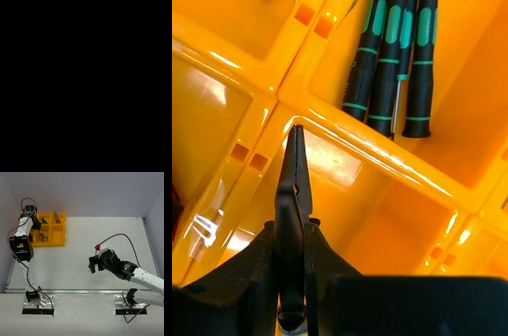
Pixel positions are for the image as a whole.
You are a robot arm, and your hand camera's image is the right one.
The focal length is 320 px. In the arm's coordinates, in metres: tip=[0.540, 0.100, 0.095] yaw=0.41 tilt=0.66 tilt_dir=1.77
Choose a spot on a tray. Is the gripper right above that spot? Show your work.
Tray: at (391, 154)
Spot straight below the gripper: (292, 228)
Gap right in the image ≈ 0.048 m
Gap up in the image ≈ 0.033 m
Image right, in the arm's axes = (cos(yaw), sin(yaw)) = (cos(0.41), sin(0.41)) = (0.917, 0.399)
Image up, in the arm's axes = (-sin(yaw), cos(yaw)) = (-0.399, 0.917)
Move = gap right × image right + gap up × image up = 0.048 × (0.917, 0.399) + 0.033 × (-0.399, 0.917) = (0.031, 0.049) m
New position = tip + move = (0.540, 0.100) + (0.031, 0.049) = (0.571, 0.149) m
Distance to move = √(0.031² + 0.049²) = 0.058 m
Lined up (within 0.02 m)? 0.058 ≥ 0.02, so no
